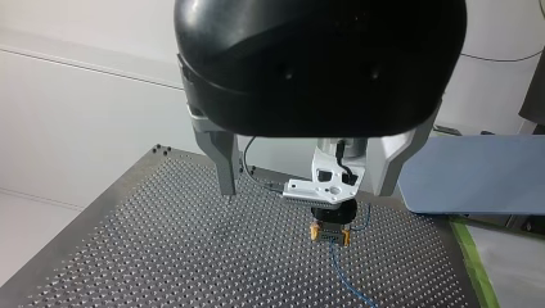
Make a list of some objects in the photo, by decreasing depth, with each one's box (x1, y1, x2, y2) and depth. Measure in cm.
blue gray panel: [398, 136, 545, 214], 108.2 cm
blue cable: [330, 203, 377, 308], 77.6 cm

